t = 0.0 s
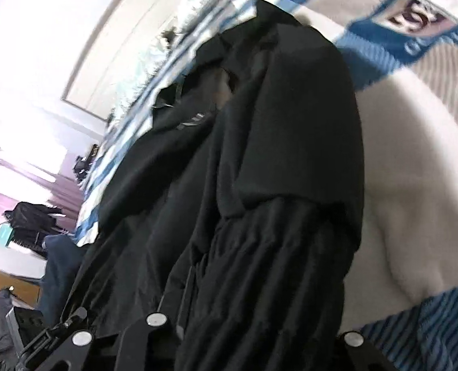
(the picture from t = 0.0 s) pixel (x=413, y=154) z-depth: 4.9 inches
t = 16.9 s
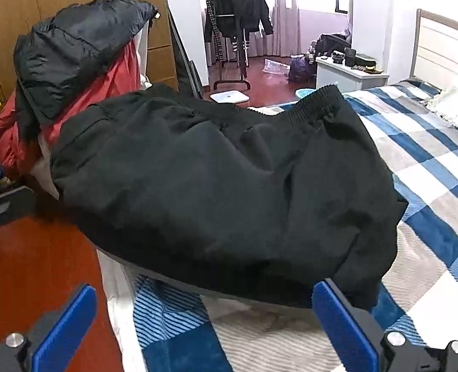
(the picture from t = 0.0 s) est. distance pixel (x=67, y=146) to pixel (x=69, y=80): 33.1 inches
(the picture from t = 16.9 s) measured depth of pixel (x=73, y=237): 42.9 inches
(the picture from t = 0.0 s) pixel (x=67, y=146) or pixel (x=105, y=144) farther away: pixel (x=67, y=146)
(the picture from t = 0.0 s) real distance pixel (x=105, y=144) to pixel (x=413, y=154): 76.8 inches
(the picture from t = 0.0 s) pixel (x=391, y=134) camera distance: 5.7 inches
